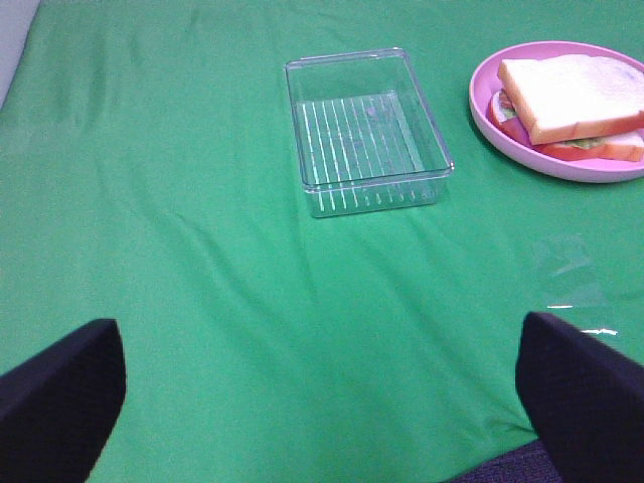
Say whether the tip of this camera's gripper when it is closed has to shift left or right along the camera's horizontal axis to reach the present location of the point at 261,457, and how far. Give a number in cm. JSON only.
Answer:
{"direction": "left", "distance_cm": 3.9}

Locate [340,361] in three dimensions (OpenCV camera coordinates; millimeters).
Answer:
(15, 106, 370)

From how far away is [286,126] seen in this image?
54.1 centimetres

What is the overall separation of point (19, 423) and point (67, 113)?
1.841 feet

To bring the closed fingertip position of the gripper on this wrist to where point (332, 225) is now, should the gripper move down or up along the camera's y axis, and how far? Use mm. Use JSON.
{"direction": "up", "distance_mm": 26}

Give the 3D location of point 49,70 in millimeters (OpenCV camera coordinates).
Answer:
(-333, -183, 619)

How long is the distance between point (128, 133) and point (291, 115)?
0.177m

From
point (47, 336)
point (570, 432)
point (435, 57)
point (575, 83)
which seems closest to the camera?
point (570, 432)

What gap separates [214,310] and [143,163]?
0.643 ft

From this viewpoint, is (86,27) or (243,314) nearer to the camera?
(243,314)

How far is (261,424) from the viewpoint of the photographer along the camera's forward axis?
13.54 inches

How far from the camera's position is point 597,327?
0.380 meters

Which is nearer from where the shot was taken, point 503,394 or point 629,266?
point 503,394

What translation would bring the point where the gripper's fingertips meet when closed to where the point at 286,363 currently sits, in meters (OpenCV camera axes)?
(-0.025, 0.076, 0.249)

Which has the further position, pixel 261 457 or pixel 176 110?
pixel 176 110

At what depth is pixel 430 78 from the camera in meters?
0.585

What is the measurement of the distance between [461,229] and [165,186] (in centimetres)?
28.5

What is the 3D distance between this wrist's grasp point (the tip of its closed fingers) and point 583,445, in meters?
0.057

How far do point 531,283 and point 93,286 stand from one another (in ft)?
1.191

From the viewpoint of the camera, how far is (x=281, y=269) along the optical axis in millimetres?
424

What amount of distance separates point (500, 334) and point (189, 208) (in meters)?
0.293

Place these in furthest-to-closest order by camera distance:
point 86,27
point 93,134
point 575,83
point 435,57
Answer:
point 86,27 → point 435,57 → point 93,134 → point 575,83

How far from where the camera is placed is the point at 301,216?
1.508ft

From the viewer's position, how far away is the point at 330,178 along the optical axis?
48.8 cm

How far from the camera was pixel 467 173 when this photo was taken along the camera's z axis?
487 millimetres

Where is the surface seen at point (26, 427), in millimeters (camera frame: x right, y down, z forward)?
(-48, 34, 83)

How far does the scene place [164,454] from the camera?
0.335 m
